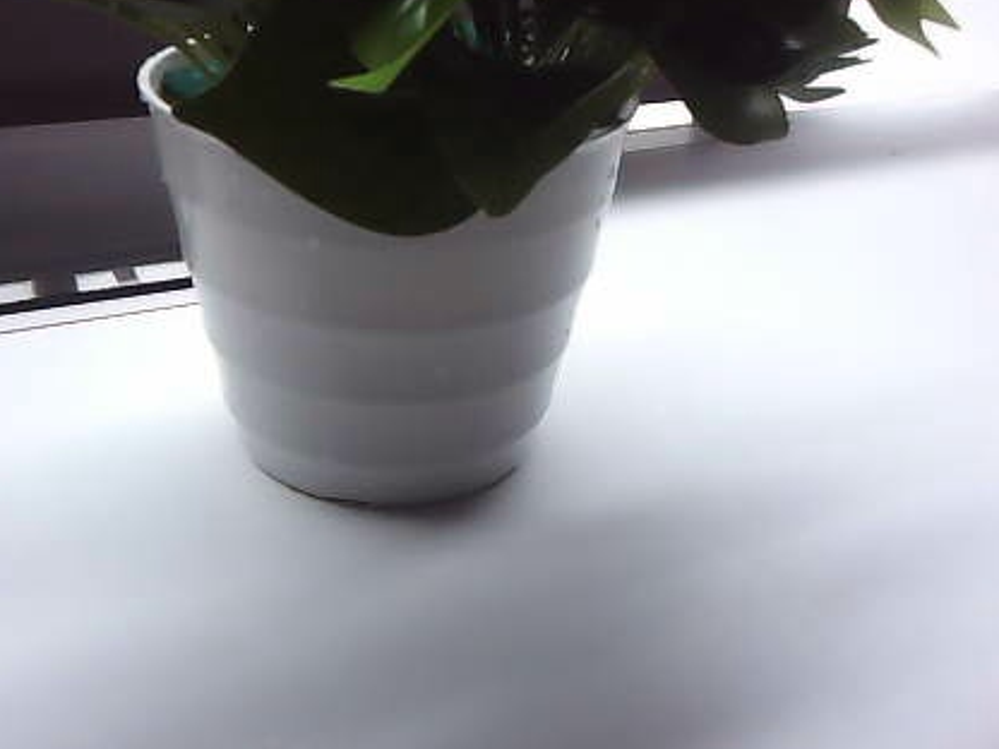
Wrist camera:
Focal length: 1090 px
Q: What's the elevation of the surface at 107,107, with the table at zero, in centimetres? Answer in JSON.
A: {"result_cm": 5.5}
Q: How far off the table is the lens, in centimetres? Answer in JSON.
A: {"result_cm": 23.0}
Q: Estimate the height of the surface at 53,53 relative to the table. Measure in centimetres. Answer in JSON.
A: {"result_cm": 8.4}
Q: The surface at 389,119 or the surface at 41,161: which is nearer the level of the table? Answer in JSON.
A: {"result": "surface at 41,161"}
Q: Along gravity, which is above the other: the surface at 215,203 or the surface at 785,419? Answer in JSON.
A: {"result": "surface at 215,203"}
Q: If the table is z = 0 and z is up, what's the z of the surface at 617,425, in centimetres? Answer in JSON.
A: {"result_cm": 0.0}
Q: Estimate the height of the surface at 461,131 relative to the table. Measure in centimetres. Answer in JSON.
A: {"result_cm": 16.1}
